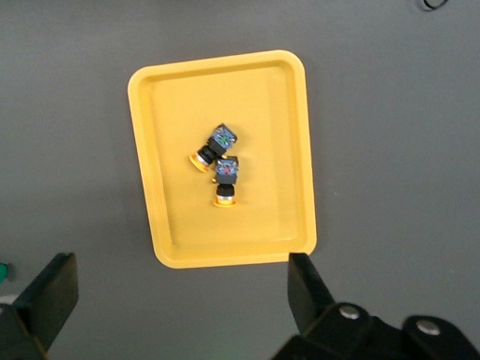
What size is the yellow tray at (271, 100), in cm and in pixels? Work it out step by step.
True span ≈ 33.4 cm
Edge pixels: (213, 58), (236, 264)
Apparent span = √((236 − 213)² + (264 − 58)²) = 207 px
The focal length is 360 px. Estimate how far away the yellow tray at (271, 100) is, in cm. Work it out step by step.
Depth = focal length × true span ÷ apparent span = 360 × 33.4 ÷ 207 = 58.1 cm
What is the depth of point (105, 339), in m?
0.69
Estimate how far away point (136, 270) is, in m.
0.65
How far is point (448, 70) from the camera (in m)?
0.53
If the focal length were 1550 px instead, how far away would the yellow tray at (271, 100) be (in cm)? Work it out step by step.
Depth = focal length × true span ÷ apparent span = 1550 × 33.4 ÷ 207 = 250.1 cm
